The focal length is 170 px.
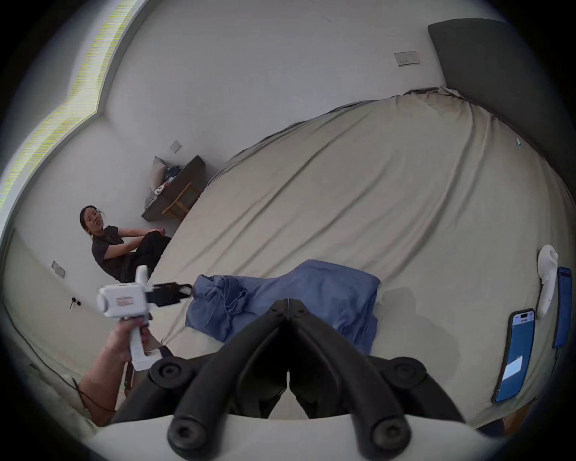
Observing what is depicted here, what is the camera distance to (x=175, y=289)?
1.071 ft

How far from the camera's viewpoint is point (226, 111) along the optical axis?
1.11 meters

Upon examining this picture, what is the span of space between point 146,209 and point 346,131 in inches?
80.08

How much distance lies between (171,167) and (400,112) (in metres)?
2.30

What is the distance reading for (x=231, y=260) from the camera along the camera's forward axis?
490 mm

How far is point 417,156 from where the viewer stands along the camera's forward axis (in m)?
0.36

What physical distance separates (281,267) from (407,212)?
295mm

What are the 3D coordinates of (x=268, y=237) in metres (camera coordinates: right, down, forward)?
(-0.052, 0.019, 0.464)

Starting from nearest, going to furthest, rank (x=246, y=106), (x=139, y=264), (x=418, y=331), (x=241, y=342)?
(x=241, y=342) < (x=418, y=331) < (x=139, y=264) < (x=246, y=106)

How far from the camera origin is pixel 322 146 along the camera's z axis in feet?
2.15

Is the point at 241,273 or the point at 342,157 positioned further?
the point at 342,157

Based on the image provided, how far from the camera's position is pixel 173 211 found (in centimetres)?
142.2

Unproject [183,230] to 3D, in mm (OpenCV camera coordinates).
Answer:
(-655, -6, 945)

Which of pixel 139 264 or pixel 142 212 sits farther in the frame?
pixel 142 212

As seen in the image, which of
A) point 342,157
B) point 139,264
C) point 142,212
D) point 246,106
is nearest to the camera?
point 342,157

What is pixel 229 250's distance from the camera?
52.6 centimetres

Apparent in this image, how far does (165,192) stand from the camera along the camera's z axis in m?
1.24

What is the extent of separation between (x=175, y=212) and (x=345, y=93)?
181.5 centimetres

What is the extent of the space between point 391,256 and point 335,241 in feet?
0.40

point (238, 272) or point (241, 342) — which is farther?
point (238, 272)

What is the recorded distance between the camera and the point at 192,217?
1004 mm

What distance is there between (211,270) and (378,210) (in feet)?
1.67

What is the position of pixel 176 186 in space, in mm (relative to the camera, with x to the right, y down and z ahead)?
(-1017, -402, 1311)
